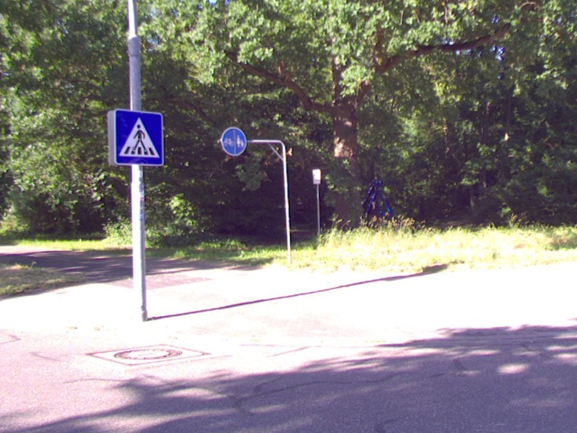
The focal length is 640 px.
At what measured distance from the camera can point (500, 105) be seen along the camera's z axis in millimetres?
36072

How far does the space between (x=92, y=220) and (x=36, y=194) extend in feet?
10.7

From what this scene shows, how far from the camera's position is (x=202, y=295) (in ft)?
38.0

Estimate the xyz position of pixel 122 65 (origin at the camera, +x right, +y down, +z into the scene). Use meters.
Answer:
(-4.23, -3.78, 16.69)

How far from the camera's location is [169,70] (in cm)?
2109

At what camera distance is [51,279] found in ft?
45.4

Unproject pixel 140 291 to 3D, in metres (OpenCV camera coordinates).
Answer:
(-2.75, 1.37, 12.20)

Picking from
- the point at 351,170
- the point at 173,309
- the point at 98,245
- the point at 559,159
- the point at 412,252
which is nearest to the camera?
the point at 173,309

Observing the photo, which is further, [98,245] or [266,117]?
[98,245]

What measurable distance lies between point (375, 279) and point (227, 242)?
10.4m

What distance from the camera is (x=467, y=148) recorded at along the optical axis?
37.8 m

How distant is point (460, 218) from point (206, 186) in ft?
80.9

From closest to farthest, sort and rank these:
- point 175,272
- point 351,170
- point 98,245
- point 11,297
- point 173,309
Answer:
point 173,309, point 11,297, point 175,272, point 351,170, point 98,245

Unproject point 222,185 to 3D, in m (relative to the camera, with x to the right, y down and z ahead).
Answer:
(-2.15, -0.97, 21.19)

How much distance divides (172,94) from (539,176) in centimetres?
1651

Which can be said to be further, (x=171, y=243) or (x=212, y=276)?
(x=171, y=243)

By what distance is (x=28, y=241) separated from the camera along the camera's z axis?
94.1ft

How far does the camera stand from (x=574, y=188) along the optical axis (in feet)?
86.2

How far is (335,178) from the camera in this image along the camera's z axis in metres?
21.5

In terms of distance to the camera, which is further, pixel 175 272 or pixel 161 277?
pixel 175 272

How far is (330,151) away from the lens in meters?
25.7

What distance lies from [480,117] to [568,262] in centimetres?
2430

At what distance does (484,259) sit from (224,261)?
650 cm
